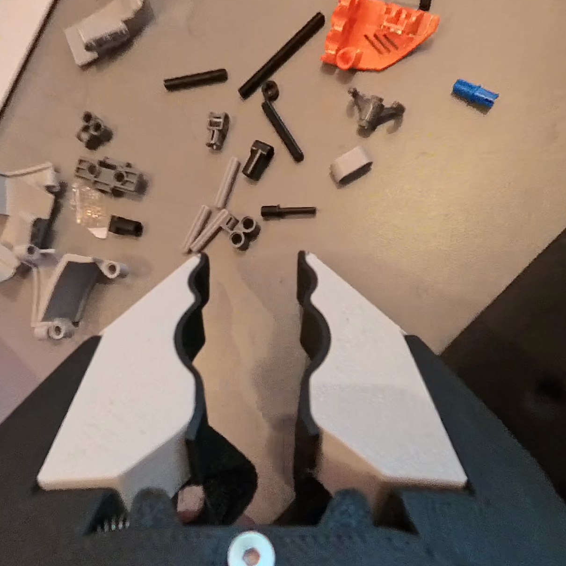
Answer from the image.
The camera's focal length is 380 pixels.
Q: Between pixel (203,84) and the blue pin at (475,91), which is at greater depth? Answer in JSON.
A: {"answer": "pixel (203,84)"}
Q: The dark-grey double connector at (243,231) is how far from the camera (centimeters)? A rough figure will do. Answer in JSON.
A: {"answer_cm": 16}
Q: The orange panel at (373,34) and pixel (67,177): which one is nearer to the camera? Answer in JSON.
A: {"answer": "orange panel at (373,34)"}
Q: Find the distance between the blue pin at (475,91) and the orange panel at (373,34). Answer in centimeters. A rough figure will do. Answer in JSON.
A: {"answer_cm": 5}
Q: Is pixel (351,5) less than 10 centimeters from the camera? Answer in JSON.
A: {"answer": false}
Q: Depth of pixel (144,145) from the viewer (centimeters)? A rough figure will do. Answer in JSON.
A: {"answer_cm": 18}
